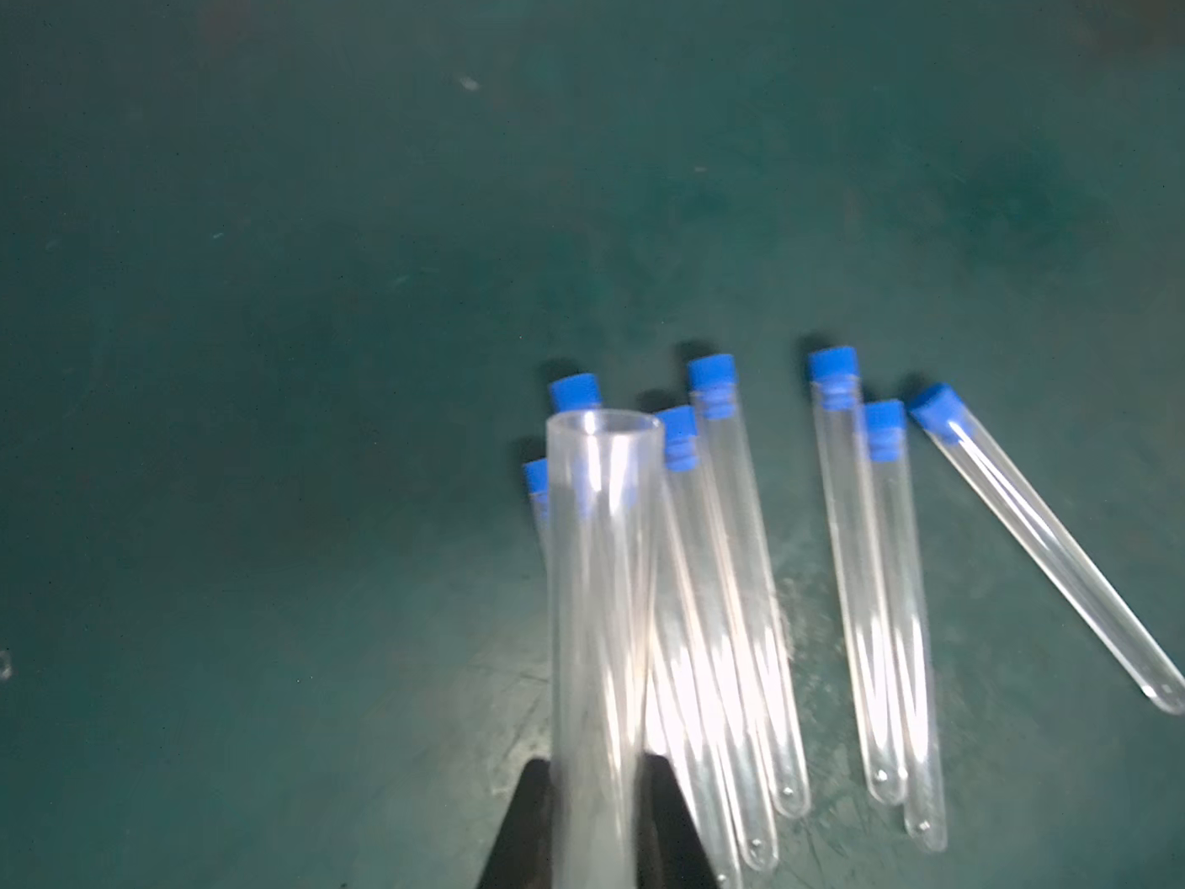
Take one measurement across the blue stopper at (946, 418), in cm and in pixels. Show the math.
Real span ≈ 2.2 cm
Opposite edges: (922, 391), (963, 437)
Apparent span = √((963 - 922)² + (437 - 391)²) = 62 px
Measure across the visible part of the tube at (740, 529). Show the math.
Real span ≈ 16.0 cm
Opposite edges: (707, 356), (796, 817)
Apparent span = √((796 - 707)² + (817 - 356)²) = 470 px
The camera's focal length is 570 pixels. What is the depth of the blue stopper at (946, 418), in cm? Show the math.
Depth = focal length · real span / apparent span = 570 · 2.2 / 62 = 20.2 cm
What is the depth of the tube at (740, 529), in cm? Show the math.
Depth = focal length · real span / apparent span = 570 · 16.0 / 470 = 19.4 cm
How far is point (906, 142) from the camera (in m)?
0.210
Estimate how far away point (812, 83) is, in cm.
20.6
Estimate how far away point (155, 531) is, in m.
0.182
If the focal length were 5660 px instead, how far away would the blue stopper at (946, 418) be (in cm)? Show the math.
Depth = focal length · real span / apparent span = 5660 · 2.2 / 62 = 200.8 cm
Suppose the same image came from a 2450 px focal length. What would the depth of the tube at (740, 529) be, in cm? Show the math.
Depth = focal length · real span / apparent span = 2450 · 16.0 / 470 = 83.4 cm
